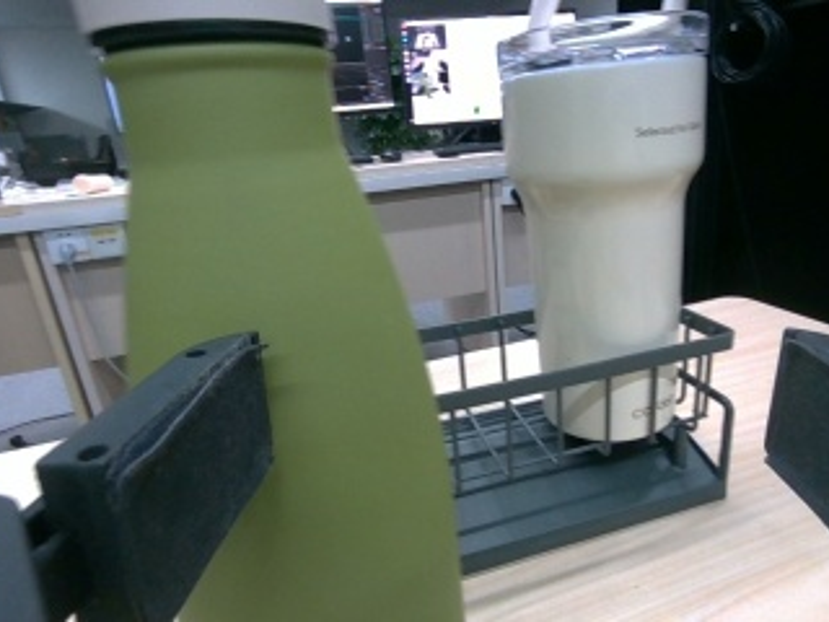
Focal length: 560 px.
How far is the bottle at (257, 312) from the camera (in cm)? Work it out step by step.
Actual size: about 5.2 cm
Edge pixels: (127, 340), (398, 282)
Size in the image = sqrt((398 - 127)^2 + (340 - 282)^2) = 277 px
Distance = focal length * actual size / size in the image = 560 * 5.2 / 277 = 10.5 cm
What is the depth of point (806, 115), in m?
1.200
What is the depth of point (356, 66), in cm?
184.9
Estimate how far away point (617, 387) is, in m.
0.292
